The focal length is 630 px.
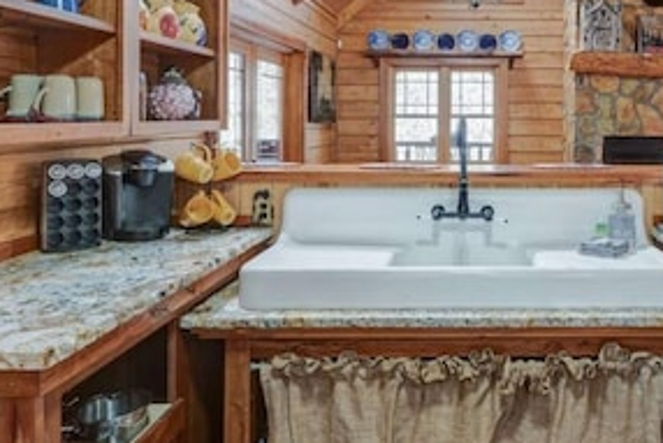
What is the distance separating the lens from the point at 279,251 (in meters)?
2.23

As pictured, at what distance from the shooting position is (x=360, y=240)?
2.34m

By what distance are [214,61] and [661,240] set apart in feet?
5.90

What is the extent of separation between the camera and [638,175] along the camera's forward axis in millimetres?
2178

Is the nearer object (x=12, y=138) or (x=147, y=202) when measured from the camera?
(x=12, y=138)

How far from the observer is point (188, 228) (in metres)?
2.45

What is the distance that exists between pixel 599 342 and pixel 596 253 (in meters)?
0.33

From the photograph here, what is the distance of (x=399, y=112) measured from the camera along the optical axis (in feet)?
21.5

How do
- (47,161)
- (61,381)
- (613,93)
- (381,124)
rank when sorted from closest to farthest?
(61,381)
(47,161)
(613,93)
(381,124)

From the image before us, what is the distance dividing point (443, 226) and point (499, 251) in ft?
0.72

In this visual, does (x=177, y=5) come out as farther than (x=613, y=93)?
No

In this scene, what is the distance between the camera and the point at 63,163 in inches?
82.3

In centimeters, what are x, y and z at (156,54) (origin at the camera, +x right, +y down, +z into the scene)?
(-62, -62, 244)

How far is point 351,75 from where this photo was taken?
658 cm

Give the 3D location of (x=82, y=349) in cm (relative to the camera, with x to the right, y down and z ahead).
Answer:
(-45, 22, 139)

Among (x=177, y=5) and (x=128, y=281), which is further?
(x=177, y=5)

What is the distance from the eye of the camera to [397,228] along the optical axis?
2.30m

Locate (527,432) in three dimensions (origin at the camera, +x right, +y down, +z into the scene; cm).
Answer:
(59, 61, 191)

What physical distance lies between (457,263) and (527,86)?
14.8 feet

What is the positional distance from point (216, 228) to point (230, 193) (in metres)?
0.15

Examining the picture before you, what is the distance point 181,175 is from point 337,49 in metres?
4.42

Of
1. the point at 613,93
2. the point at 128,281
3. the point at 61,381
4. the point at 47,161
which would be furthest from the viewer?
the point at 613,93

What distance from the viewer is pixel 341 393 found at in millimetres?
1943
